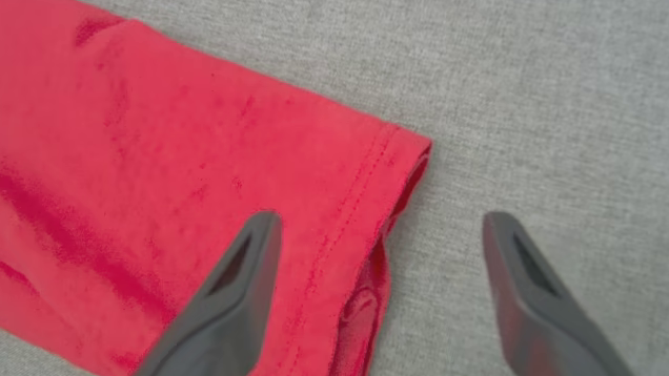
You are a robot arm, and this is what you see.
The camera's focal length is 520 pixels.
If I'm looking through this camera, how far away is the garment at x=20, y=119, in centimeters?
About 20 centimeters.
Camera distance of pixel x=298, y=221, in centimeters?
Roughly 18 centimeters.
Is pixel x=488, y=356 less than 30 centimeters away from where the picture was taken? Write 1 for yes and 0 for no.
1
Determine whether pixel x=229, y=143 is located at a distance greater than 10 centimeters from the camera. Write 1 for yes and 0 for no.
1
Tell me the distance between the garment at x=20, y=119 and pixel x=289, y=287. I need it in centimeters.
Straight line: 13 centimeters.
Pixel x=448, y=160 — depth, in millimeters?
Its depth is about 178 millimeters.
